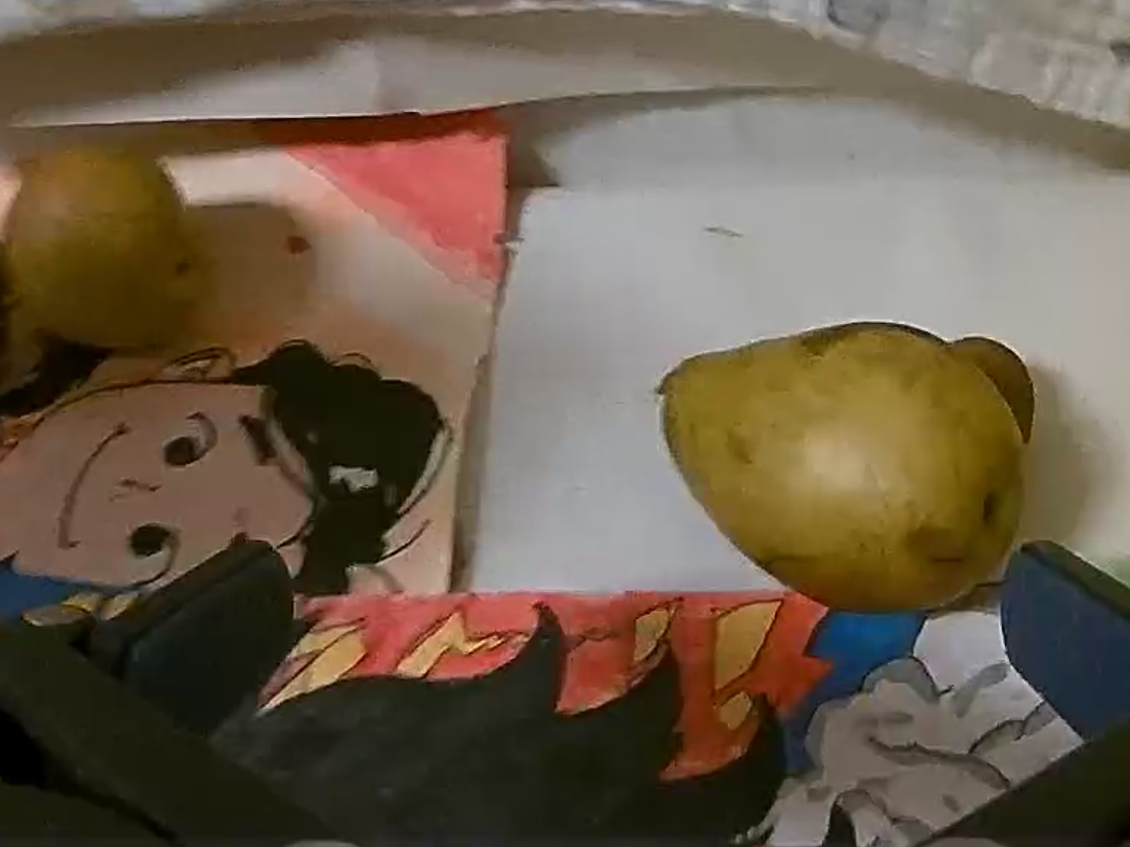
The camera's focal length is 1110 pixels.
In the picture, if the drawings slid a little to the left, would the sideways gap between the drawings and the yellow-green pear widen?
yes
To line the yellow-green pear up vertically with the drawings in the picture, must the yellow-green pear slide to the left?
yes
